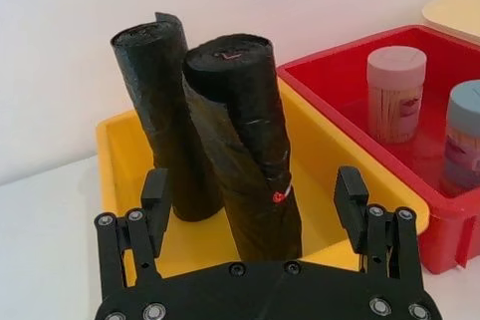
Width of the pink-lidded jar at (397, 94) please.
Approximately 50 mm
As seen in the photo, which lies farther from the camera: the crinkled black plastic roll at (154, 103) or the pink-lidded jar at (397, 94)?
The pink-lidded jar
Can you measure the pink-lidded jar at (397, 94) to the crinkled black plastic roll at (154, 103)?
Approximately 229 mm
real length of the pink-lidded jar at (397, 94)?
Approximately 97 mm
